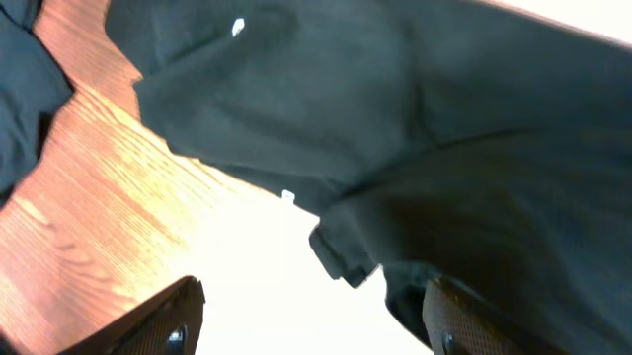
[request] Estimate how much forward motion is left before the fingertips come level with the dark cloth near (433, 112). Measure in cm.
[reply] 10.9 centimetres
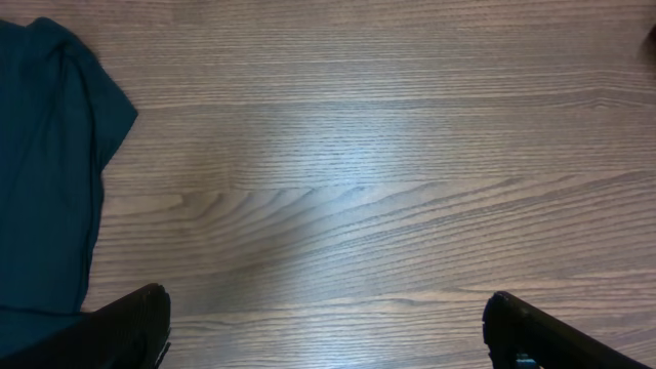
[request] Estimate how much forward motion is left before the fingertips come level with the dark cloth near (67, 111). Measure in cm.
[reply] 22.5 centimetres
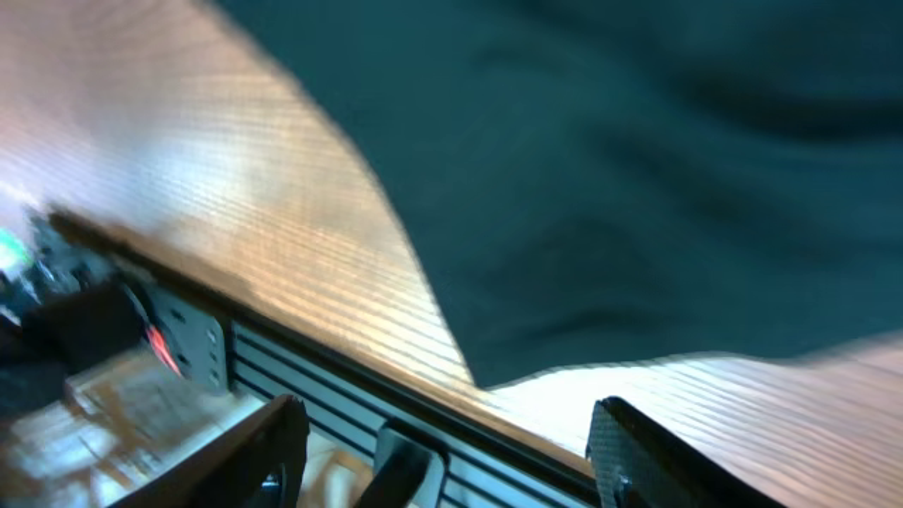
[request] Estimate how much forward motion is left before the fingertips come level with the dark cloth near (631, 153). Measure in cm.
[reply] 11.4 centimetres
